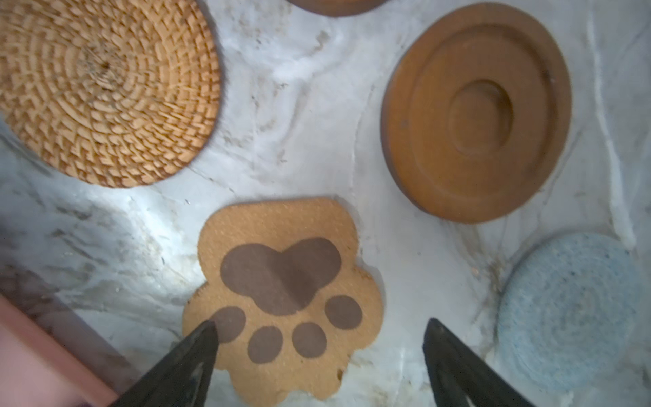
my fingertips and the paw-shaped coaster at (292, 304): how far apart (inches)?

1.7 inches

Fingertips: closer than 20 inches to the blue woven round? Answer yes or no.

yes

